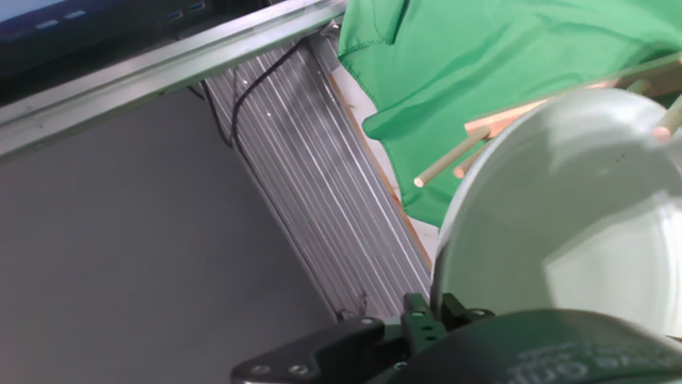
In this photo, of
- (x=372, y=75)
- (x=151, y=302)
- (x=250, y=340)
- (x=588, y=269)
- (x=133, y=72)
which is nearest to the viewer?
(x=588, y=269)

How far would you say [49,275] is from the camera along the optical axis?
847mm

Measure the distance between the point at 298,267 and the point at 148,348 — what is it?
317 mm

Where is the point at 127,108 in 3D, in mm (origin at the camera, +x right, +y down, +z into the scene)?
(-168, -65, 369)

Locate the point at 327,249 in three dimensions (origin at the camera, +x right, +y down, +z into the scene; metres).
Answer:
(-0.033, 0.091, 0.796)

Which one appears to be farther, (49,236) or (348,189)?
(49,236)

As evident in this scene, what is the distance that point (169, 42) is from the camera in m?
0.381

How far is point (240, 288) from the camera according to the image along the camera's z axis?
100.9cm

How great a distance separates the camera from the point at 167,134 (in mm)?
988

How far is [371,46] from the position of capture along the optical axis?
47.4 cm

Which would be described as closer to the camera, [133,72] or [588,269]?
[588,269]

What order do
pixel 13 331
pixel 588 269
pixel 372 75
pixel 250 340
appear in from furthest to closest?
pixel 250 340
pixel 13 331
pixel 372 75
pixel 588 269

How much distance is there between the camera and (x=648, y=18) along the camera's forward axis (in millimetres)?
300

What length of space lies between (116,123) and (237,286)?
0.404 m

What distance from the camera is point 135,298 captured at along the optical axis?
2.986 ft

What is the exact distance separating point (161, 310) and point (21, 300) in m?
0.229

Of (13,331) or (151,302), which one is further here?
(151,302)

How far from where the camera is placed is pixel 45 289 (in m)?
0.840

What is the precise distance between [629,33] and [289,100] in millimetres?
433

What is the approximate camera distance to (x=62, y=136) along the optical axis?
1.134 feet

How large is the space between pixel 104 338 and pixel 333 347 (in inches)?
35.31

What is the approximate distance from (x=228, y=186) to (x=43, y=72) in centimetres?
63.6

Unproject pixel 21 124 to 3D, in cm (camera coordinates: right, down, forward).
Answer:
(-21.7, -4.6, 32.1)
